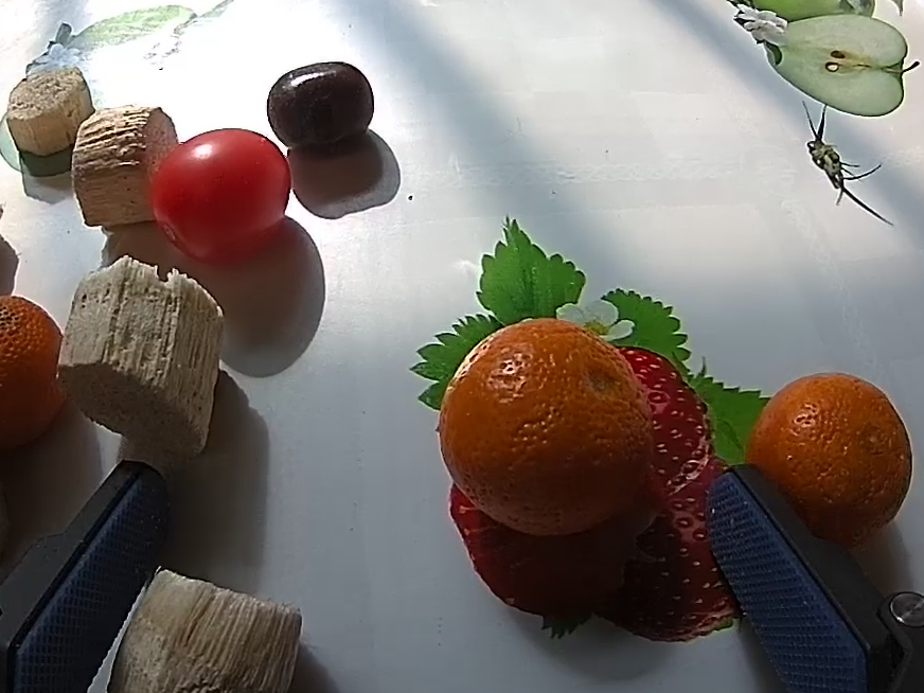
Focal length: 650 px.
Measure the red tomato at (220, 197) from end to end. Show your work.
Physical size ≈ 2.8 cm
Endpoints: (220, 129), (220, 261)
Size in the image = 261 − 129 = 132 px
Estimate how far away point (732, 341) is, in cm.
13.0
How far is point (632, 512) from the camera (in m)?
0.11
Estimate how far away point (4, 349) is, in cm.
10.1
